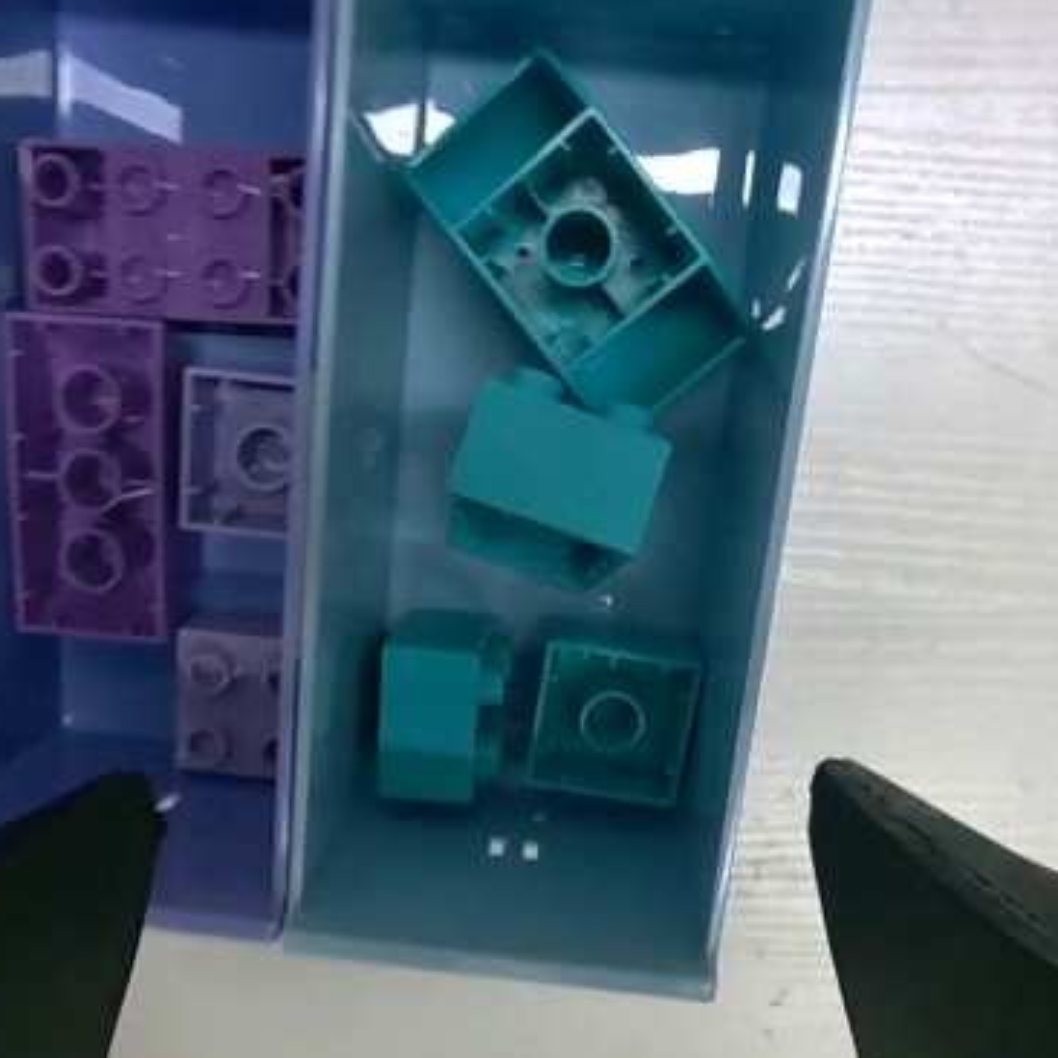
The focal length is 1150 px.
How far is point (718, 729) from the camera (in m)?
0.21
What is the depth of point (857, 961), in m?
0.13
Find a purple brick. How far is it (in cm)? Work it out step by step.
Location: (88, 377)
Edge pixels: (88, 320), (96, 635)
Size in the image = sqrt((96 - 88)^2 + (635 - 320)^2) = 315 px
Real size: about 6.2 cm
Distance from the camera = focal length * real size / size in the image = 1150 * 6.2 / 315 = 22.6 cm
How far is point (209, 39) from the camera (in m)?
0.22
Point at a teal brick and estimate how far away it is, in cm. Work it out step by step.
Location: (556, 484)
Edge pixels: (460, 446), (650, 515)
Size in the image = sqrt((650 - 460)^2 + (515 - 446)^2) = 202 px
Real size: about 3.2 cm
Distance from the camera = focal length * real size / size in the image = 1150 * 3.2 / 202 = 18.2 cm
